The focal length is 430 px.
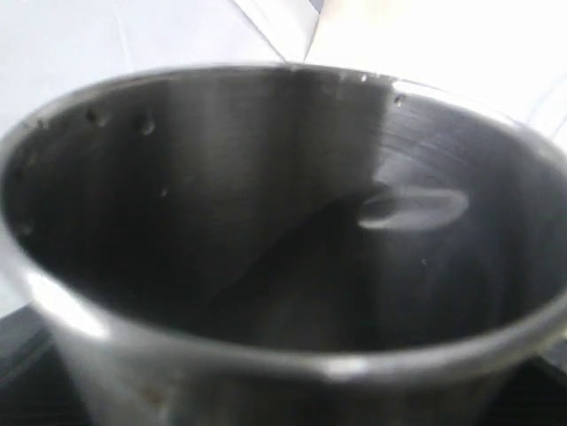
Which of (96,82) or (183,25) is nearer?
(96,82)

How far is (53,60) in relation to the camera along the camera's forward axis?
45.9cm

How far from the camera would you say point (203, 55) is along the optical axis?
60.9cm

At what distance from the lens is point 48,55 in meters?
0.457

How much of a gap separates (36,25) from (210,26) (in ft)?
0.803

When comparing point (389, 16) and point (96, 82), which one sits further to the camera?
point (389, 16)

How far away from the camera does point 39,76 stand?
1.453 ft

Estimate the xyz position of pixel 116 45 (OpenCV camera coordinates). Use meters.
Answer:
(-0.194, -0.173, 0.516)

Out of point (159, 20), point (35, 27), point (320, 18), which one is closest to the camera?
point (35, 27)

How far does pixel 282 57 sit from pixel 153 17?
225mm

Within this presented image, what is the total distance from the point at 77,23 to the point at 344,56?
355mm

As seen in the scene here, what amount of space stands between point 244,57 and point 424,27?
27.1cm

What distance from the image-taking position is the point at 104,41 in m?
0.507

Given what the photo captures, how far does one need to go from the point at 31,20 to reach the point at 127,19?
11.2 centimetres

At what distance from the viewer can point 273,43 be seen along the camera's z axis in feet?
2.339

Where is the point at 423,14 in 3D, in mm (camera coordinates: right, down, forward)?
(174, -219, 539)

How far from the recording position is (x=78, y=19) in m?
0.494

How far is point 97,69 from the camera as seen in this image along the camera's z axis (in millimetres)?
490

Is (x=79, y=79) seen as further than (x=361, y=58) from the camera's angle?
No

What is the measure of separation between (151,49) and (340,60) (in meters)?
0.267

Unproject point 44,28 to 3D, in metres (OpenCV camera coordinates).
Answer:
(-0.250, -0.173, 0.464)

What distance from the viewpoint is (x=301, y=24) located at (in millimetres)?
783

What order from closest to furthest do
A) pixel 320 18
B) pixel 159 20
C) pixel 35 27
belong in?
pixel 35 27
pixel 159 20
pixel 320 18
